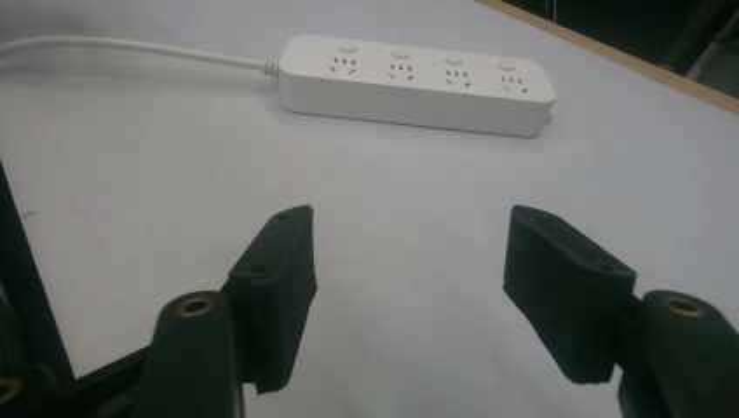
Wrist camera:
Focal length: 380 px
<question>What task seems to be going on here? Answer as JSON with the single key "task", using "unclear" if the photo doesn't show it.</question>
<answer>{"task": "unclear"}</answer>
<question>Taking point (528,159) as the closer one, how much farther is point (234,32)? Roughly is fine.</question>
<answer>By about 9 centimeters.</answer>
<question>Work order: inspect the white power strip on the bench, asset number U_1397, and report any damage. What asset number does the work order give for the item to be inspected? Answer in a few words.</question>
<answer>U_1397</answer>
<question>How far away from the viewer does the strip at (415,84) sit? Roughly is fine.</question>
<answer>26 centimeters, roughly.</answer>
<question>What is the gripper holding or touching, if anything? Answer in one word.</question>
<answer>nothing</answer>
<question>Estimate depth: point (488,396). Roughly is fine.</question>
<answer>Roughly 16 centimeters.</answer>
<question>Point (213,159) closer than point (664,94)? Write 1 for yes and 0 for no.</question>
<answer>1</answer>
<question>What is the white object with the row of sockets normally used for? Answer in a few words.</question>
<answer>powering several electrical devices</answer>
